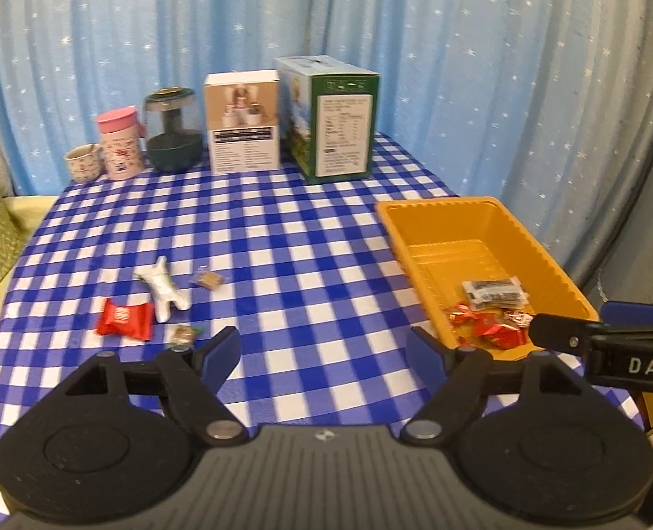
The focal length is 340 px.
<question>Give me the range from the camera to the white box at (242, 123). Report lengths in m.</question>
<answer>~0.572 m</answer>
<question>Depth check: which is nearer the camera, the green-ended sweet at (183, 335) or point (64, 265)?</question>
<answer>the green-ended sweet at (183, 335)</answer>
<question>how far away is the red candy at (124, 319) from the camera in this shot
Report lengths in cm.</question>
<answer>~33.1 cm</answer>
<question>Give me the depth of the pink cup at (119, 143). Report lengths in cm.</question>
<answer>~56.3 cm</answer>
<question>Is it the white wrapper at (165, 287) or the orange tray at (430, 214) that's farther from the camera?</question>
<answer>the orange tray</answer>
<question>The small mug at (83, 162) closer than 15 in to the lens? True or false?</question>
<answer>false</answer>
